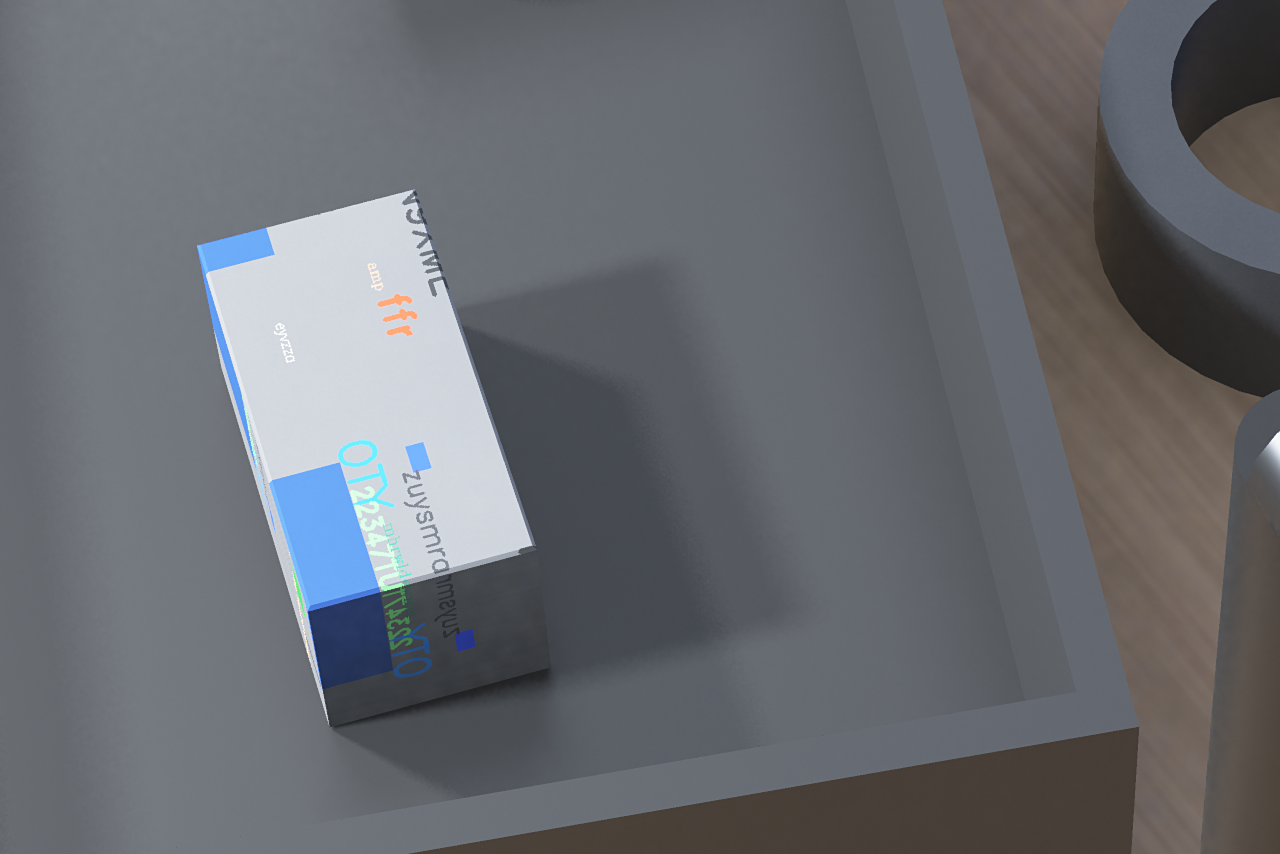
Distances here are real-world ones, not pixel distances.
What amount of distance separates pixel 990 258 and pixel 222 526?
19.0cm

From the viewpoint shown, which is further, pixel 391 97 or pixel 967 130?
pixel 391 97

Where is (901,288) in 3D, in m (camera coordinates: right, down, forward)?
(0.061, -0.032, 1.166)

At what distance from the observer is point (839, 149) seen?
119.1cm

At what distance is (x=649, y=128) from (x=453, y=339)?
0.380 ft

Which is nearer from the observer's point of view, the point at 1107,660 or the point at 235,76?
the point at 1107,660

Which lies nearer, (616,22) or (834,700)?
(834,700)

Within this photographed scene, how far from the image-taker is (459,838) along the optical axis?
100.3cm

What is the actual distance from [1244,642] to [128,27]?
0.488 m

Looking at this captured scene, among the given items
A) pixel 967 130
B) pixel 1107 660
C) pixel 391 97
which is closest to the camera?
pixel 1107 660

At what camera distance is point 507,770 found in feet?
3.595

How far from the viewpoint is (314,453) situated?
1.087 m

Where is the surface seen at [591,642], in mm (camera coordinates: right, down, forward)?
(-11, 48, 1114)

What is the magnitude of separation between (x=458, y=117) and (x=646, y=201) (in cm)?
5.3

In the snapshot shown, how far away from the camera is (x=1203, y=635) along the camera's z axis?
1.110 m

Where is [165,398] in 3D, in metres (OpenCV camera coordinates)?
(-0.110, -0.007, 1.158)

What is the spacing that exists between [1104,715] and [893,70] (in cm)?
19.7

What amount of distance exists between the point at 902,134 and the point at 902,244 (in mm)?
35

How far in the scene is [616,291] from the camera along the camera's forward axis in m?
1.169

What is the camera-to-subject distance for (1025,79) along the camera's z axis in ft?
3.950

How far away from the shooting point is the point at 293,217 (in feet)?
3.894

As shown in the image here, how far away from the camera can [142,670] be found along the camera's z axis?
1.115 m

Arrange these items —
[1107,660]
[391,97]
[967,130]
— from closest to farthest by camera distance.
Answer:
[1107,660], [967,130], [391,97]
